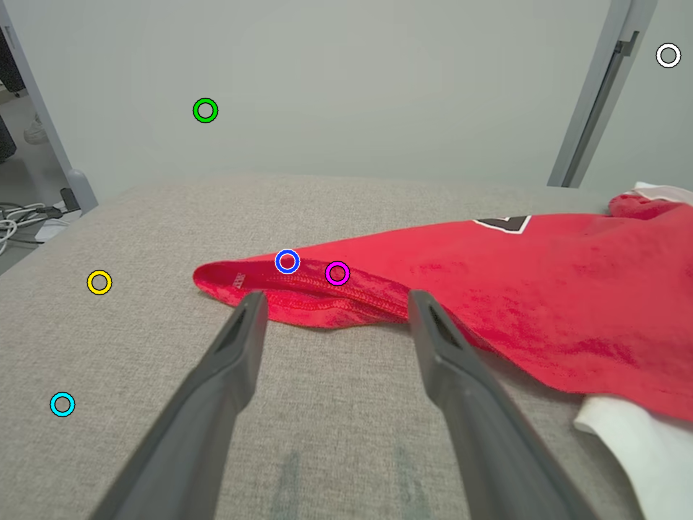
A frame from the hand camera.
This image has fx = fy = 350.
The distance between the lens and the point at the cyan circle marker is 6.7 inches.
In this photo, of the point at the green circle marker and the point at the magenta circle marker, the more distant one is the point at the green circle marker.
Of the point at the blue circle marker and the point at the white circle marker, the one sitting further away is the point at the white circle marker.
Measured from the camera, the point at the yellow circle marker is 9.7 inches away.
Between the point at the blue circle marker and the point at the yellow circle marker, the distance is 5.8 inches.
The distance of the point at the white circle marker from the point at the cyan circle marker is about 32.9 inches.
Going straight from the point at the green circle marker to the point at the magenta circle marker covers 22.8 inches.
